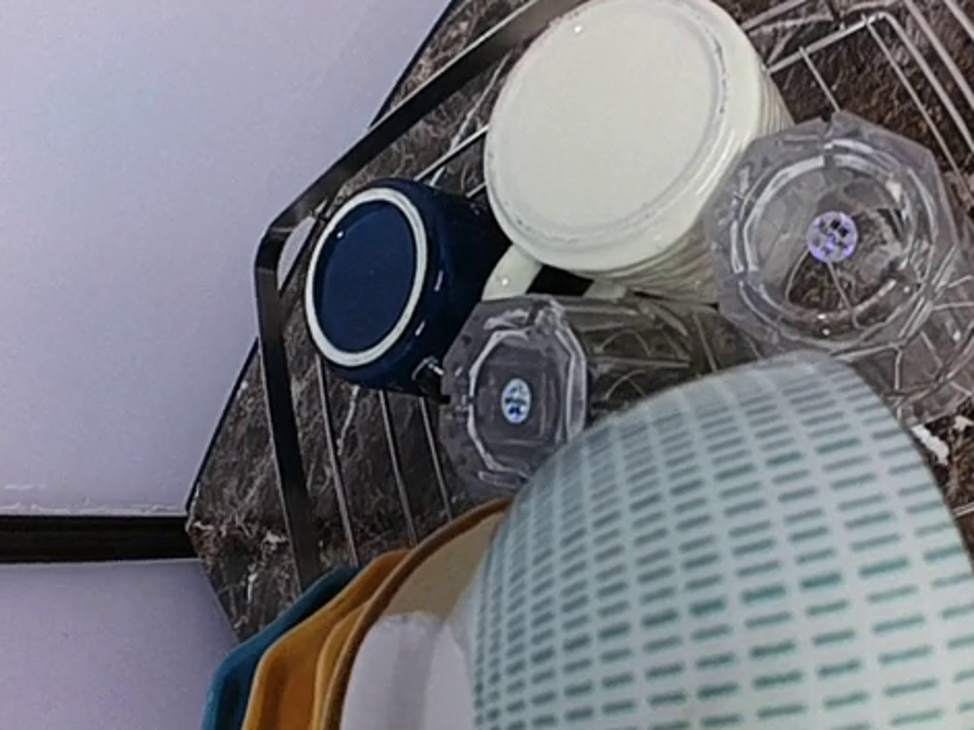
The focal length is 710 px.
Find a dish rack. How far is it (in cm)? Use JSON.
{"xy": [890, 25], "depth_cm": 26.5}
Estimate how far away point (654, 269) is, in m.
0.208
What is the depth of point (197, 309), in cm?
47.0
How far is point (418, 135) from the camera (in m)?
0.417
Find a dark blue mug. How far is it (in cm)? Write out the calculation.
Pixel: (402, 263)
Opposite edges: (350, 381), (436, 191)
Size in the image = √((436 − 350)² + (381 − 191)²) = 209 px
Actual size ≈ 7.8 cm
Depth = focal length × actual size / size in the image = 710 × 7.8 / 209 = 26.5 cm
